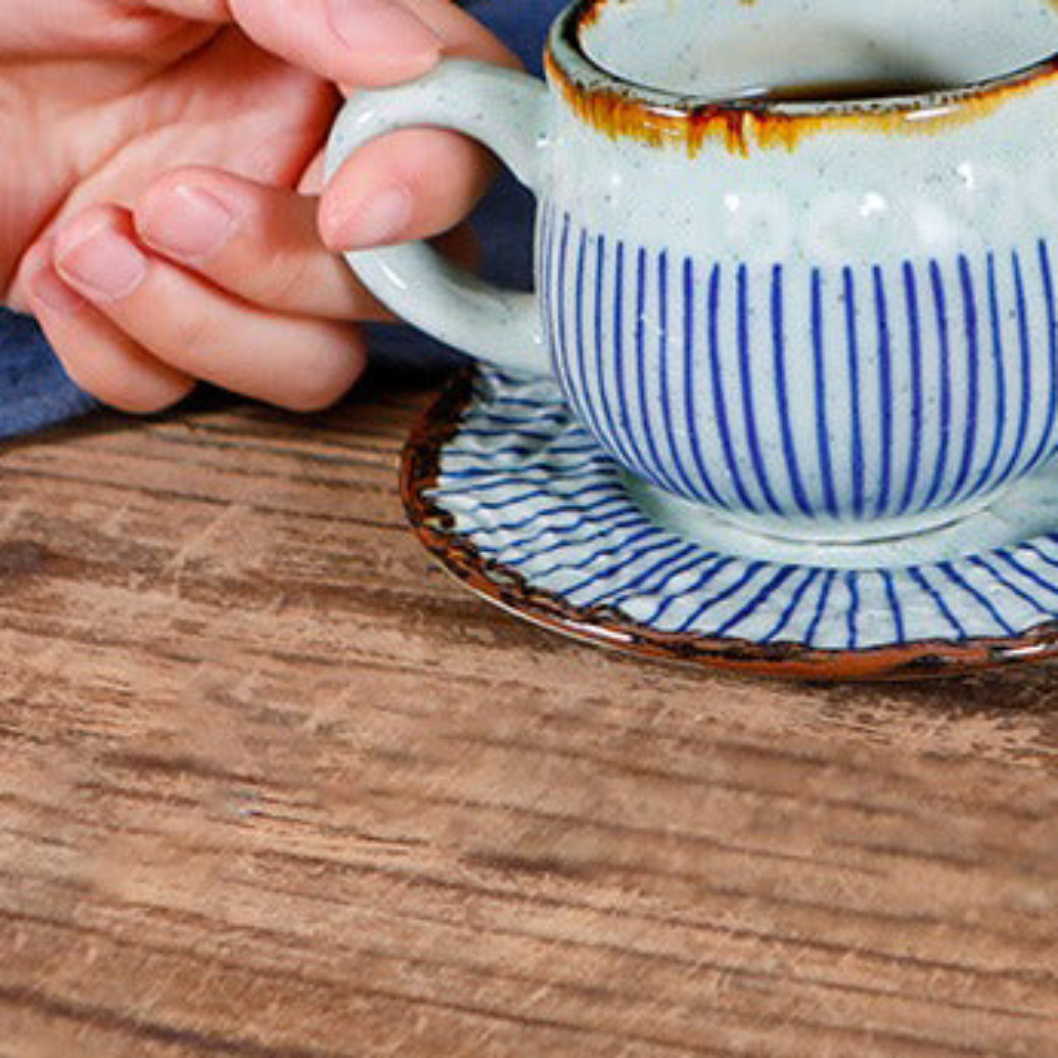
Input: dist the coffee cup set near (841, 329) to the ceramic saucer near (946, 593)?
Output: 0.044 meters
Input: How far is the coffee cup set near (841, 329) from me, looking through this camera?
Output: 0.718 meters
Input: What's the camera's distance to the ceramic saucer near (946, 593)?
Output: 0.726 meters
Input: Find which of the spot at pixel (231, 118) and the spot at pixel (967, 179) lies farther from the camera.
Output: the spot at pixel (231, 118)
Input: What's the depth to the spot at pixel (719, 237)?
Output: 0.717 meters
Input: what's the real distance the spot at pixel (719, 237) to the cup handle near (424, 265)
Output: 0.081 meters
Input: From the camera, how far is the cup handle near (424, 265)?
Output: 0.780 meters
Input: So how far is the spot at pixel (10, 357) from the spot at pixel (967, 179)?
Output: 0.201 meters
